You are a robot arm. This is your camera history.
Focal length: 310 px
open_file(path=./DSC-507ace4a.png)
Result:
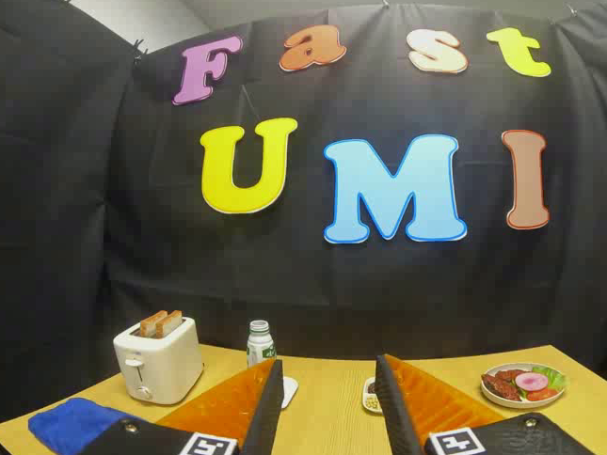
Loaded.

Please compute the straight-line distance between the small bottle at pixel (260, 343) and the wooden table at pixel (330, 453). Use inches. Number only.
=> 12.1
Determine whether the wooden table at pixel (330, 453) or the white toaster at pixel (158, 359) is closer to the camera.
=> wooden table
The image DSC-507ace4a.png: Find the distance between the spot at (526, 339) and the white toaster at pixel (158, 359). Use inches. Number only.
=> 41.6
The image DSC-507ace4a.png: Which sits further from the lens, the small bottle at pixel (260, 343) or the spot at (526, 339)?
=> spot at (526, 339)
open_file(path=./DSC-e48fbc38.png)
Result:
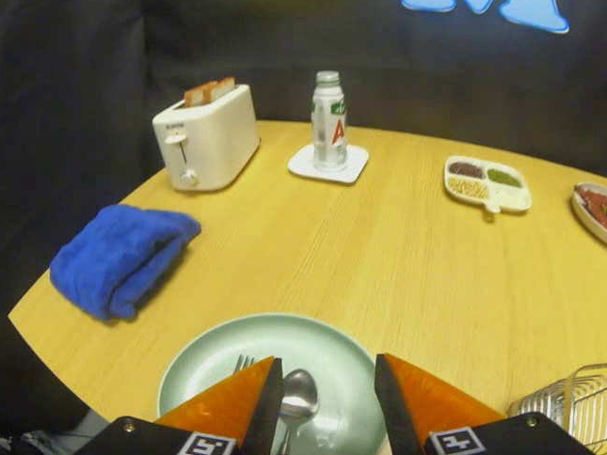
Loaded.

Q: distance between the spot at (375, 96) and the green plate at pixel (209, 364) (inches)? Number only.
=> 30.8
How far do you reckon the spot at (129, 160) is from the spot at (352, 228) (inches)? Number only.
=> 37.5
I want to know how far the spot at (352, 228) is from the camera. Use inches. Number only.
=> 18.1
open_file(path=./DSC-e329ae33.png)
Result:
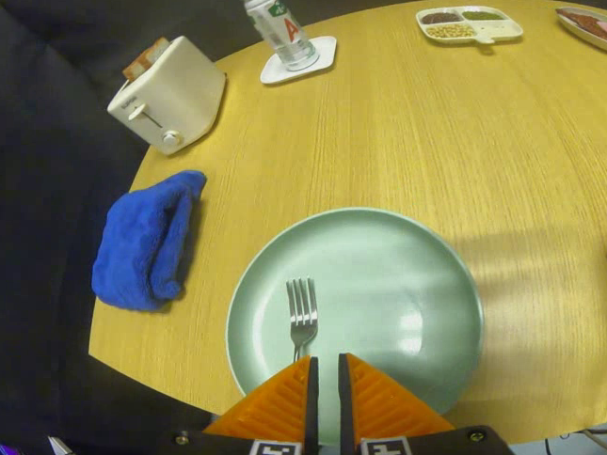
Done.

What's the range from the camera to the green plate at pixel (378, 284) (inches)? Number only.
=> 9.4
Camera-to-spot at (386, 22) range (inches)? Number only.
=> 20.0
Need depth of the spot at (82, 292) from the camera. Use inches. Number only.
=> 26.8
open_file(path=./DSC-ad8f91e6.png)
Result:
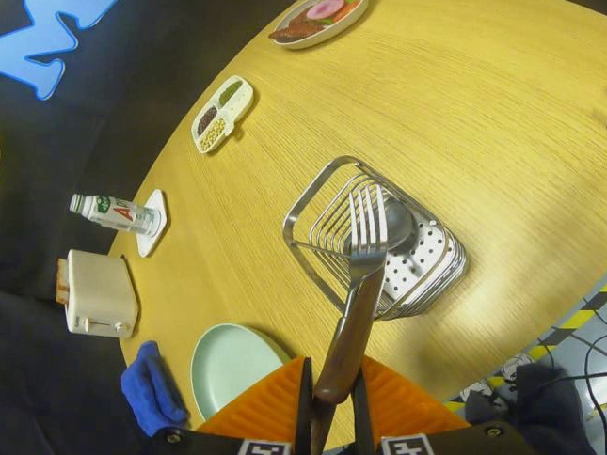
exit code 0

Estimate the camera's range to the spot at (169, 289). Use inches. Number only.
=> 21.8
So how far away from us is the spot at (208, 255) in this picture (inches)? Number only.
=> 18.9
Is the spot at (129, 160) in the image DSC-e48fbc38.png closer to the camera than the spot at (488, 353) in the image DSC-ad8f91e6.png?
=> no
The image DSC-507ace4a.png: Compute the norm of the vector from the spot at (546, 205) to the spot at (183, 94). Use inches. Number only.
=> 56.4
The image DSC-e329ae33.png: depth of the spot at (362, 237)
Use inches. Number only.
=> 10.1
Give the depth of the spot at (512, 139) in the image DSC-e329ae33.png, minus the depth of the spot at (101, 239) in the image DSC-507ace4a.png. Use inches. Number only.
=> -32.9
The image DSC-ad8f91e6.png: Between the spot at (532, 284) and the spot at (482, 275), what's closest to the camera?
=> spot at (532, 284)
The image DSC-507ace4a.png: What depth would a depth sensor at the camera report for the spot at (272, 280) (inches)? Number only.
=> 36.8
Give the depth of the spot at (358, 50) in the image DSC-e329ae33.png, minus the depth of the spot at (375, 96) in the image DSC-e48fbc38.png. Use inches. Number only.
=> -10.5
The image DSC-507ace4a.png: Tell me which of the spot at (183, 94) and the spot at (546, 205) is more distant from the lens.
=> spot at (183, 94)
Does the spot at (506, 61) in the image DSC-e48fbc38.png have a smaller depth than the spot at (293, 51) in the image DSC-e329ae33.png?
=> no
